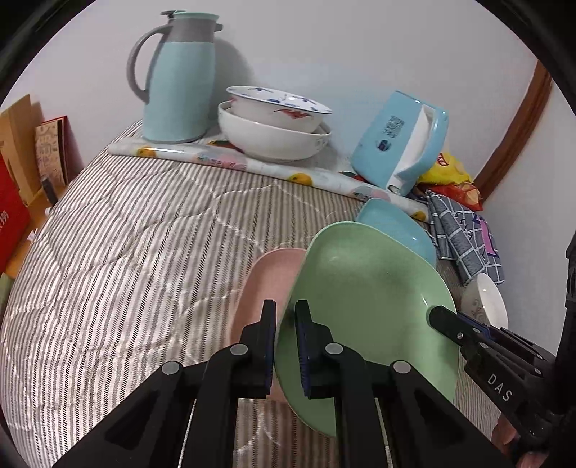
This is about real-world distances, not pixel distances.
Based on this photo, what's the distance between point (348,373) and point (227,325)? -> 5.6 inches
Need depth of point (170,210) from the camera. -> 9.3 inches
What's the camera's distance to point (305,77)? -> 13.6 inches
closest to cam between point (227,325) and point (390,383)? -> point (390,383)
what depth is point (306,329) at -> 3.6 inches
